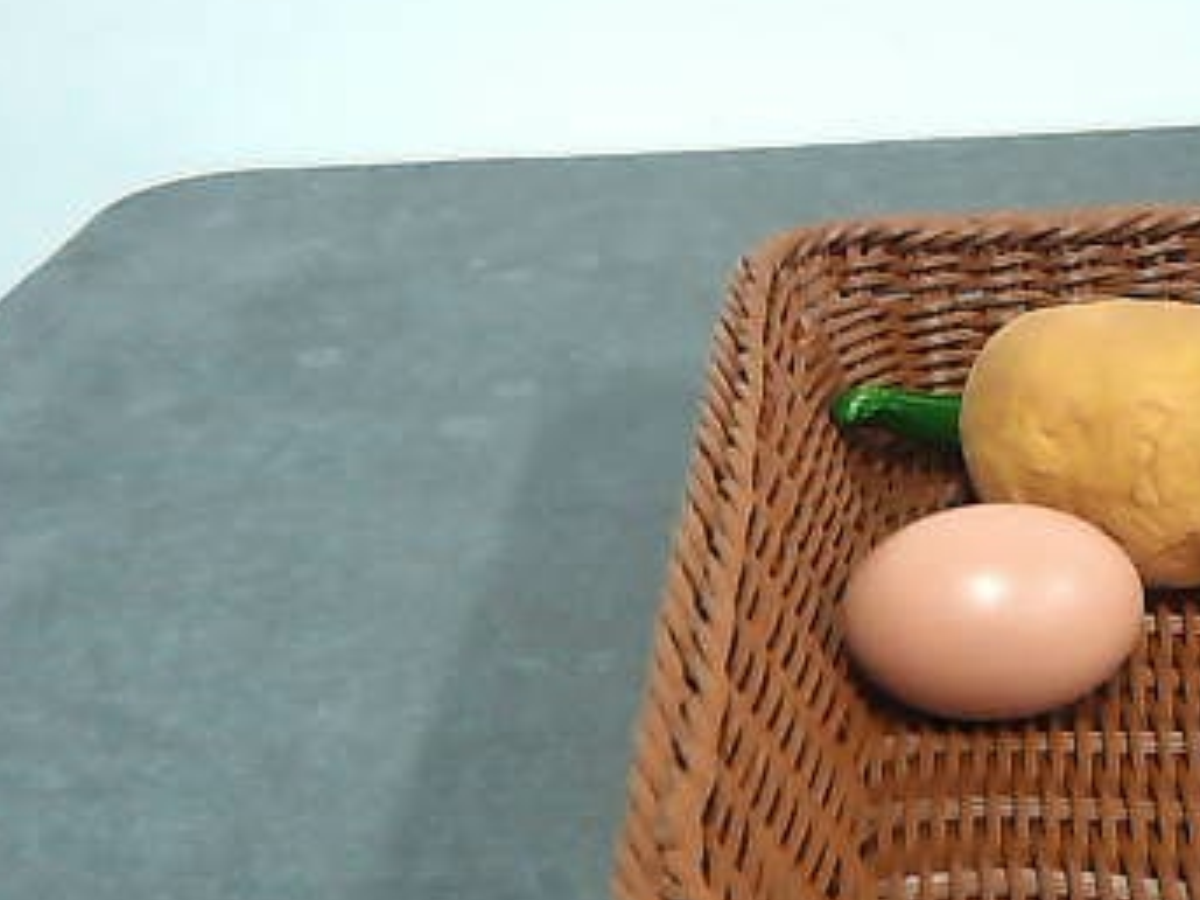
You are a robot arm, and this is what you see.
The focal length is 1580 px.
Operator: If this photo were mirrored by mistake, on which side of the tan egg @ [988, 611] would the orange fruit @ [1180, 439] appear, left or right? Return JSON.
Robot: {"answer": "left"}
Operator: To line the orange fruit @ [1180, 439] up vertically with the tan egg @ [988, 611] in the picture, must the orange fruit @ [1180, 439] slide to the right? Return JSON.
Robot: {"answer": "no"}
